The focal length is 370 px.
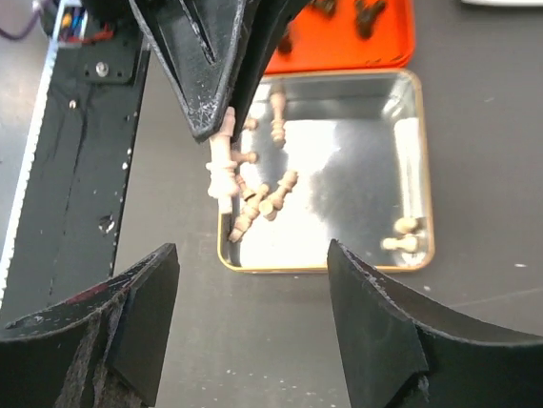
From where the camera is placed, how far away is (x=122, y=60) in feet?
1.399

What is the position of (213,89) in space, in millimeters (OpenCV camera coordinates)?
(-28, -56, 181)

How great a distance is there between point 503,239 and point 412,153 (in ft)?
0.394

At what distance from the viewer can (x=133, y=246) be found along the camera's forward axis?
39.2 centimetres

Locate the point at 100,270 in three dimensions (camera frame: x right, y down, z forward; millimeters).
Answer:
(-181, 70, 388)

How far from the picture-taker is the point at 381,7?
40.7cm

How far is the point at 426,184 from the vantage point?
32.2cm

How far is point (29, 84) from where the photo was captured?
0.439 m

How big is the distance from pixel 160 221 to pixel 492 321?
33.9 centimetres

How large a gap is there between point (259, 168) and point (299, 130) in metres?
0.059

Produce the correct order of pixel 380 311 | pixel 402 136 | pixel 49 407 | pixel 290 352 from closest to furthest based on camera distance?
pixel 49 407
pixel 380 311
pixel 290 352
pixel 402 136

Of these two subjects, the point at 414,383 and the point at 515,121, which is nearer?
the point at 414,383

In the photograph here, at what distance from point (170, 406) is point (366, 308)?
33.5 cm

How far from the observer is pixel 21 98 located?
1.429ft

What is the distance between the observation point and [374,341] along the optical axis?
91 mm

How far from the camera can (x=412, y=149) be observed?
0.362 meters

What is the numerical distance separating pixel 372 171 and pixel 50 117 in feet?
1.212

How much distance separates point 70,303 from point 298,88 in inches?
13.01

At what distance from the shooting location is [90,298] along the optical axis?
3.50 inches

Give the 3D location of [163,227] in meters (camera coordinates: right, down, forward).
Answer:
(-0.115, 0.025, 0.394)

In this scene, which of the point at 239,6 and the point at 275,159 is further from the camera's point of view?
the point at 275,159

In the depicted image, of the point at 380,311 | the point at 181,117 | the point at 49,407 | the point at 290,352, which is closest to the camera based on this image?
the point at 49,407

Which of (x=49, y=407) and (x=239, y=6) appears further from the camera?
(x=239, y=6)
